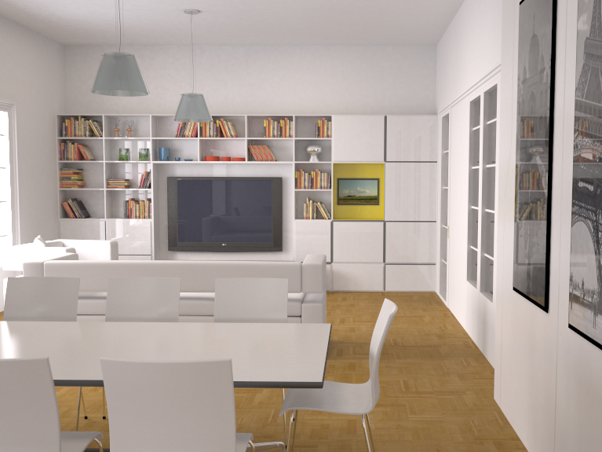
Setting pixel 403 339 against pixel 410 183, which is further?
pixel 410 183

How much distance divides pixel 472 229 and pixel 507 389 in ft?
9.18

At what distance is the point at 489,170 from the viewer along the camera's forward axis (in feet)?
20.4

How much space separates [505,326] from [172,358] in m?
2.35

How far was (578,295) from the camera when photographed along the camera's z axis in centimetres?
304

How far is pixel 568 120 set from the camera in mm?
3255

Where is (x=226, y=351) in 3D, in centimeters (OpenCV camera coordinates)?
(-37, 62, 344)

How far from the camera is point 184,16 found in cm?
838

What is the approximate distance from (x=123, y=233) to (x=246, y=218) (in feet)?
5.69

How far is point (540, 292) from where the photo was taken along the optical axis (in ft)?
12.0

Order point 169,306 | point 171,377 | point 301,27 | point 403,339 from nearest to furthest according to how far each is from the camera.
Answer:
point 171,377 < point 169,306 < point 403,339 < point 301,27

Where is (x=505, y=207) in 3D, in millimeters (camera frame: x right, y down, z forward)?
(1373, -127, 4599)

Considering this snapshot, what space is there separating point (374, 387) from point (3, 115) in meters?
6.96

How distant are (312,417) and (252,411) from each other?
1.40 feet

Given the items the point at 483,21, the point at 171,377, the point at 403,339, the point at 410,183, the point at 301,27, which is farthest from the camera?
the point at 410,183

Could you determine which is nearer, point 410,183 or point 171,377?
point 171,377

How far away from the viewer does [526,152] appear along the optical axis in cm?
400

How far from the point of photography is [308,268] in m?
6.02

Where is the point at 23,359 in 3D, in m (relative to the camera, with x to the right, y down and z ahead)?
(-0.99, 0.48, 2.53)

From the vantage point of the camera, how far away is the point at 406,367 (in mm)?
5801

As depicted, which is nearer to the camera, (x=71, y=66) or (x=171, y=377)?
(x=171, y=377)

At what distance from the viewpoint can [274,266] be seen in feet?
19.8

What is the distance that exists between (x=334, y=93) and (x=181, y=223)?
290 centimetres
